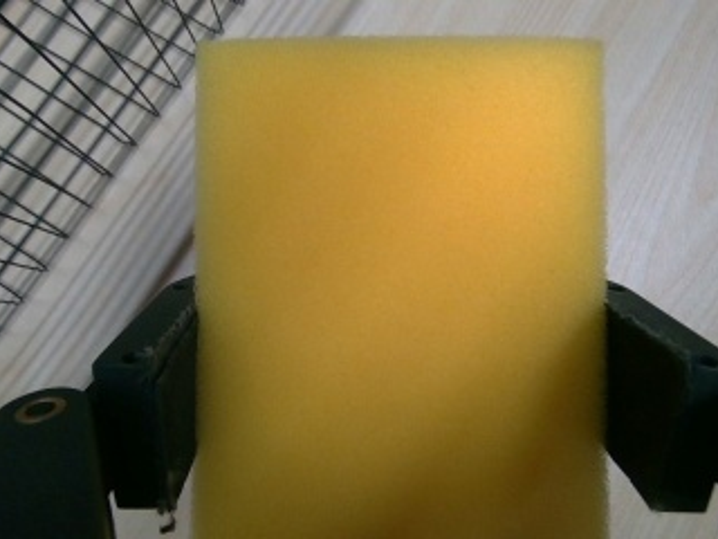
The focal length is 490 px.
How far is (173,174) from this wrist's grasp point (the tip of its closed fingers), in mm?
102

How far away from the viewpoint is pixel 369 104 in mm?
71

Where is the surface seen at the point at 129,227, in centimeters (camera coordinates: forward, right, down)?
(16.8, -8.1, -1.5)

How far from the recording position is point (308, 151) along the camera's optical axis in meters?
0.071

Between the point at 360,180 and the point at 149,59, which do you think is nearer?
the point at 360,180

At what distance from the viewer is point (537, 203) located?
2.91 inches

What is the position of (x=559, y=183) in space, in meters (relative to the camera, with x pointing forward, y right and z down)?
(0.074, 0.030, -0.013)

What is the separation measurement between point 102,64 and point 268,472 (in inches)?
6.56

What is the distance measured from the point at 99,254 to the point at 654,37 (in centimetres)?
21.9

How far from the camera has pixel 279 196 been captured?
0.237 ft

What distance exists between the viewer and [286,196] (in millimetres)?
72

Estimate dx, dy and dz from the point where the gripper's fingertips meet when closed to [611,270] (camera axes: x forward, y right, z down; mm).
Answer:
(60, 82, -7)

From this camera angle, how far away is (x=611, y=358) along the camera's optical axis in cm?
8.1

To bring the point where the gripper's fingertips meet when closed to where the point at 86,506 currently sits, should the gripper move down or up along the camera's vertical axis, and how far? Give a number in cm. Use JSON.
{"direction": "down", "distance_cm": 1.6}

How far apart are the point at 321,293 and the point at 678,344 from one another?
5.2cm

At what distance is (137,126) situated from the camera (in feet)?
0.568

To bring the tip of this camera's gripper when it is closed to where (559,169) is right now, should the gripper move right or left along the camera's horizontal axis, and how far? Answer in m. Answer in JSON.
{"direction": "right", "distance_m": 0.023}

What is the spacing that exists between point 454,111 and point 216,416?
0.196 feet

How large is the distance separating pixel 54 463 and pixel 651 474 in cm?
8.0

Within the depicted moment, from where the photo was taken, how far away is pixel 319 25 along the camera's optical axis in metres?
0.180

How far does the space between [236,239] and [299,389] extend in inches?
0.98

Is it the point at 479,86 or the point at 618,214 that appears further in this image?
the point at 618,214

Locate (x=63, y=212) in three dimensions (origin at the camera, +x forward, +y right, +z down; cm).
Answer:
(16.8, -10.4, -2.0)

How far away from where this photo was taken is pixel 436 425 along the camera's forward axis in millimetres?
75
